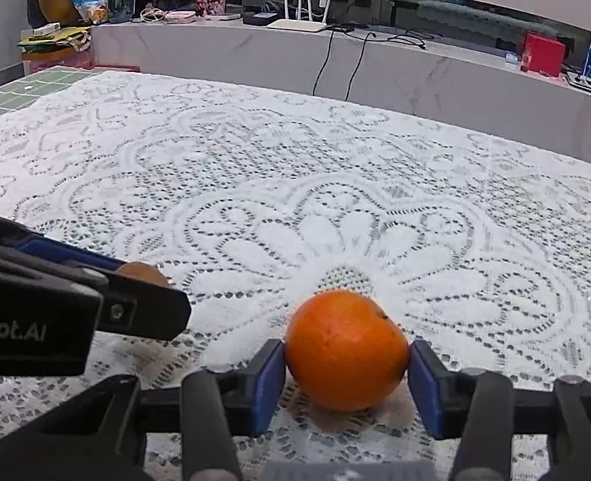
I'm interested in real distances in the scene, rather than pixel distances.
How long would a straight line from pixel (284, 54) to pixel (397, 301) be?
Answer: approx 1.486 metres
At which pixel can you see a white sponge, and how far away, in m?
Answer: This image doesn't seem to have a white sponge in it.
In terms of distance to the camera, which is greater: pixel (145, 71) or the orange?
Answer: Pixel (145, 71) is the farther one.
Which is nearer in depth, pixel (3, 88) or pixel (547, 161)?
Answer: I'd say pixel (547, 161).
